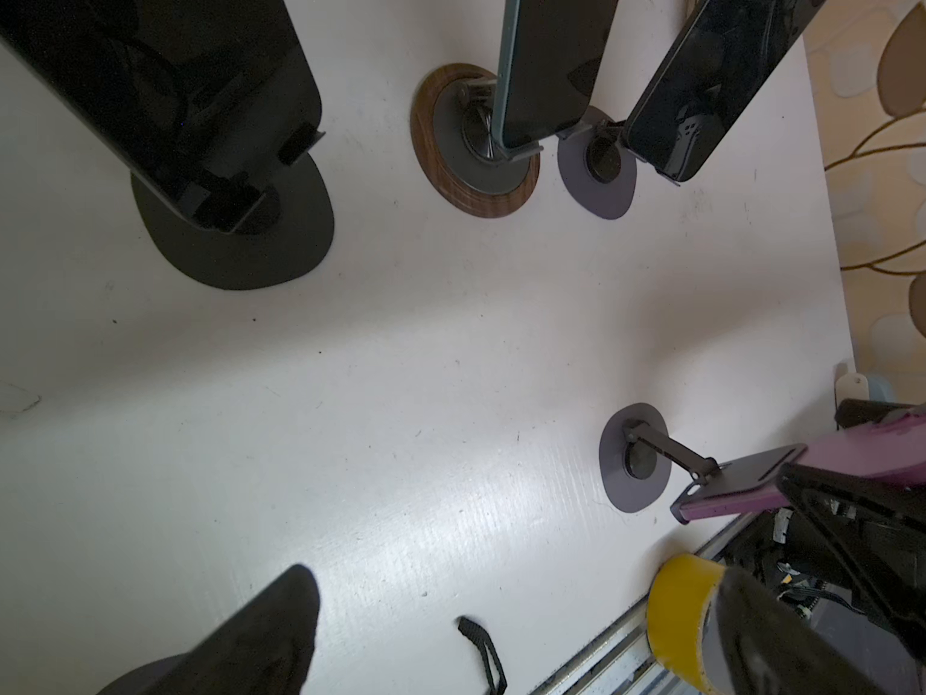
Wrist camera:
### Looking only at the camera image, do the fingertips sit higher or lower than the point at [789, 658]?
Higher.

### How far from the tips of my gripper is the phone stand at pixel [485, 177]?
23.4 centimetres.

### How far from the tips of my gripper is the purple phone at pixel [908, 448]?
20.1 centimetres.

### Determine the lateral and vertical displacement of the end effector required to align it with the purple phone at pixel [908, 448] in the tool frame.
Right 17.9 centimetres / down 2.9 centimetres.

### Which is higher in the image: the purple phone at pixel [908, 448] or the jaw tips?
The purple phone at pixel [908, 448].

